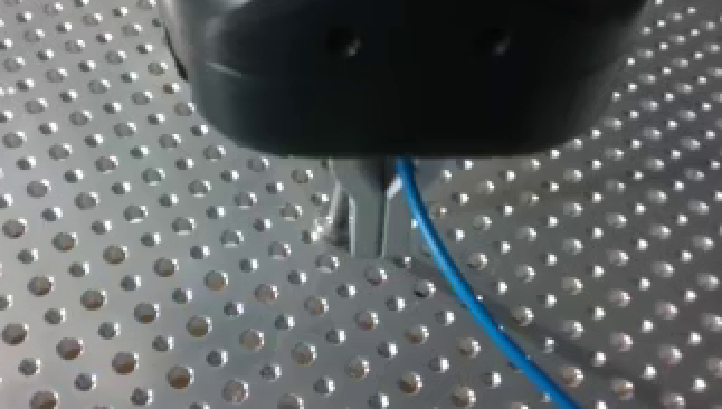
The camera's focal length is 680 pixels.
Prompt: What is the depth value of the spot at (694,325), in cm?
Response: 28.7cm

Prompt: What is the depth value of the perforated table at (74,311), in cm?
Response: 24.4cm

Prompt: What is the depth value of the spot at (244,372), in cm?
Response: 24.2cm

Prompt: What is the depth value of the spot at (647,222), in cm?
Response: 31.4cm

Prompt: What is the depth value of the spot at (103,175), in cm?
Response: 27.9cm

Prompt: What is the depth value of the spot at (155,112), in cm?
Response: 30.3cm

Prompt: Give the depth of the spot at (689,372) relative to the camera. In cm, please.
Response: 27.4cm

